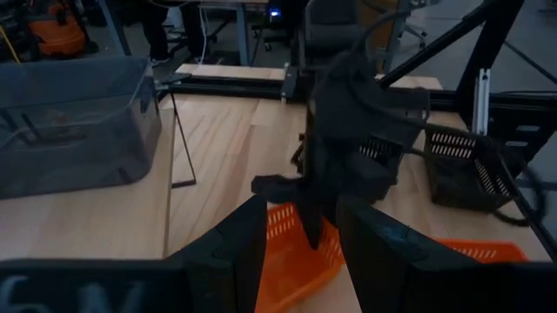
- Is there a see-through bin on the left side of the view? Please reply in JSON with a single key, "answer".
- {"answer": "yes"}
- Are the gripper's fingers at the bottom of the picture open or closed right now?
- The gripper is open.
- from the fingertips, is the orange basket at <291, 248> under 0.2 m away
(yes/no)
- no
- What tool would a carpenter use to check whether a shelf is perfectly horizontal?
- A spirit level
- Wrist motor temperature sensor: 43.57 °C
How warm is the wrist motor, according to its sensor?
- The wrist motor is at 43.57 °C.
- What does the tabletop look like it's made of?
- Light-coloured wood
